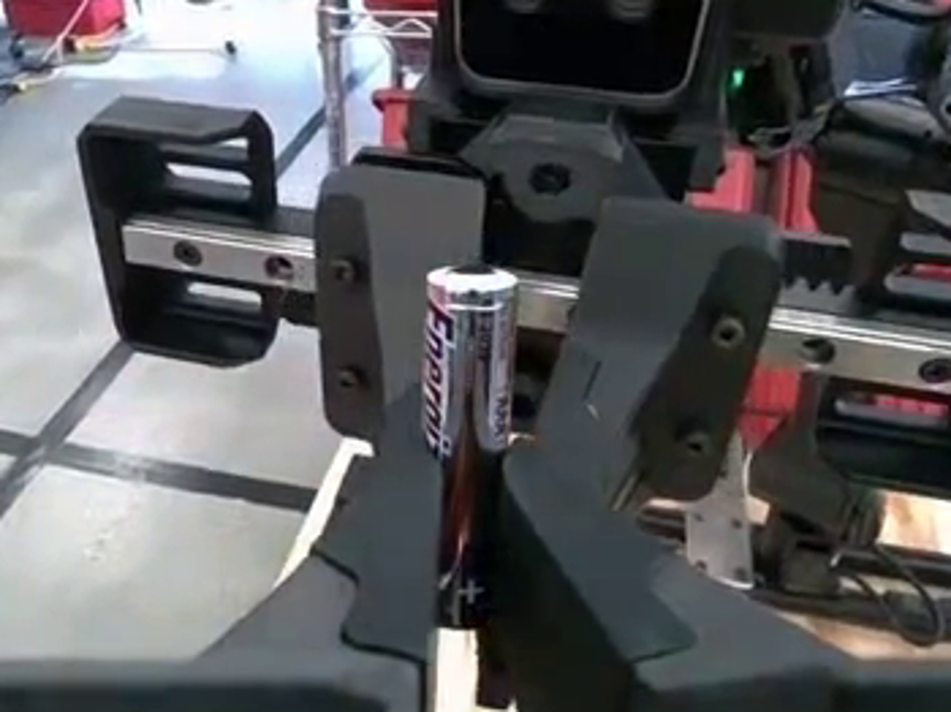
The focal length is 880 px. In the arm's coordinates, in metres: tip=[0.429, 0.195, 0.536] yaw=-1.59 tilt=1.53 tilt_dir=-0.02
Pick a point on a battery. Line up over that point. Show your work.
Battery: at (463, 395)
Going straight down, the gripper lands at: (471, 491)
Gap right in the picture ≈ -0.001 m
Gap up in the picture ≈ 0.000 m
Picture right, in the arm's axes = (cos(yaw), sin(yaw)) = (cos(-1.59), sin(-1.59)) = (-0.019, -1.000)
Picture up, in the arm's axes = (-sin(yaw), cos(yaw)) = (1.000, -0.019)
Move = gap right × picture right + gap up × picture up = -0.001 × (-0.019, -1.000) + 0.000 × (1.000, -0.019) = (0.000, 0.001) m
New position = tip + move = (0.429, 0.195) + (0.000, 0.001) = (0.429, 0.196) m
Length of the move = √(0.000² + 0.001²) = 0.001 m
Lined up before the move (within 0.02 m)? 0.001 < 0.02, so yes
